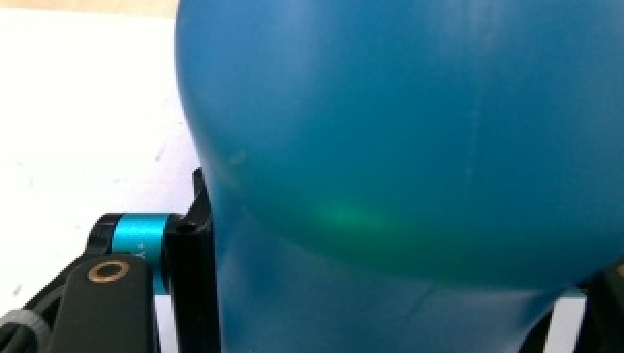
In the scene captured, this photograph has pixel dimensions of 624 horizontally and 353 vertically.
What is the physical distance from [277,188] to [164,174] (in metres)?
0.229

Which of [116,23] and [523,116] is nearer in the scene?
[523,116]

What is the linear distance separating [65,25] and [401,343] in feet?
1.446

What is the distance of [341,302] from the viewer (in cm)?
5.5

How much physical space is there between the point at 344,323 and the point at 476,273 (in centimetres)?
1.9

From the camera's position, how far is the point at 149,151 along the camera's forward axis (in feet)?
0.907

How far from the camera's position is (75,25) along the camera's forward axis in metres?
0.399

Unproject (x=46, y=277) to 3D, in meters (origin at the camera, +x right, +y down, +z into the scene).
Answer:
(-0.126, 0.048, 0.209)

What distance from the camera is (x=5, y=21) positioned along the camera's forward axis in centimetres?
40.2

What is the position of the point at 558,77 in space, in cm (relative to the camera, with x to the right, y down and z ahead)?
(2.3, -0.9, 4.2)

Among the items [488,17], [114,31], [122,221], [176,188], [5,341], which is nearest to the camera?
[488,17]

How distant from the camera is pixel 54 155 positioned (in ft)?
0.890

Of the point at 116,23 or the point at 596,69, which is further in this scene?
the point at 116,23

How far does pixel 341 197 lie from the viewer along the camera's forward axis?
46mm

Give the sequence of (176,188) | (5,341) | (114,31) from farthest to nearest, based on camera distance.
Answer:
1. (114,31)
2. (176,188)
3. (5,341)

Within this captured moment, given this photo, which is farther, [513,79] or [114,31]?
[114,31]

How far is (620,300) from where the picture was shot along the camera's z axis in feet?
0.207

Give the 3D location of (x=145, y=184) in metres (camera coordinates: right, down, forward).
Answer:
(-0.095, 0.005, 0.256)

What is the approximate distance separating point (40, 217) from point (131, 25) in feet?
0.752

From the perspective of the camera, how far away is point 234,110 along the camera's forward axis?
1.93 inches

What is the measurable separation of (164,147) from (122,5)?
259mm

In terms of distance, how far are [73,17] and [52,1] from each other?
0.083m

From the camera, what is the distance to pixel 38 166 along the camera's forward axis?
0.265m
